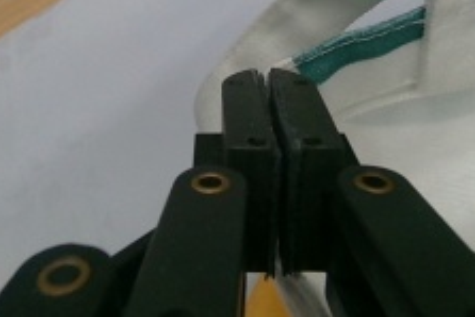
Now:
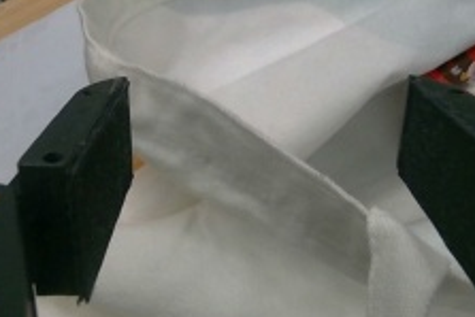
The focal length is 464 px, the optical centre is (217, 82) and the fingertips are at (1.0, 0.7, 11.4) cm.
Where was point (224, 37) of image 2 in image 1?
[436, 152]
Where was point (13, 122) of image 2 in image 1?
[28, 203]
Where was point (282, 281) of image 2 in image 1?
out of view
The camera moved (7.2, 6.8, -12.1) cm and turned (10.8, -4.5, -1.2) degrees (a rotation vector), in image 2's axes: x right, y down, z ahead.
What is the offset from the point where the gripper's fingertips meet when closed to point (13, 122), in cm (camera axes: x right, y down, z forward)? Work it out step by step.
Match in image 1: (28, 203)
Lens distortion: small
With the camera's turn undone = (28, 203) rotated by (-10.8, 4.5, 1.2) degrees = (55, 293)
Parallax in y = 293 − 122 = 171 px
Pixels from centre = 293 − 82 = 211 px
Depth = (focal length × move down − pixels from centre × move ahead) ÷ parallax = (464 × 6.8 − 211 × (-12.1)) ÷ 171 = (3155.2 − (-2553.1)) ÷ 171 = 5708.3 ÷ 171 = 33.4 cm
Right of the camera = (x − centre x) × depth ÷ focal length = (13 − 217) × 33.4 ÷ 464 = -14.7 cm
Down from the camera = (y − centre y) × depth ÷ focal length = (122 − 82) × 33.4 ÷ 464 = 2.9 cm
Offset = (right, down, depth) − fingertips = (-14.7, 2.9, 33.4) − (1.0, 0.7, 11.4) = (-15.7, 2.2, 22.0) cm
Between the fingers? no
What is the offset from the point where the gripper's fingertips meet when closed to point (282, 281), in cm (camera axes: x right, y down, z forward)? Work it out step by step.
Match in image 1: out of view, so can't triangulate
Depth ≈ 17.5 cm
Right of the camera = (x − centre x) × depth ÷ focal length = (282 − 217) × 17.5 ÷ 464 = 2.5 cm
Down from the camera = (y − centre y) × depth ÷ focal length = (281 − 82) × 17.5 ÷ 464 = 7.5 cm
Offset = (right, down, depth) − fingertips = (2.5, 7.5, 17.5) − (1.0, 0.7, 11.4) = (1.5, 6.8, 6.1) cm
Between the fingers? no
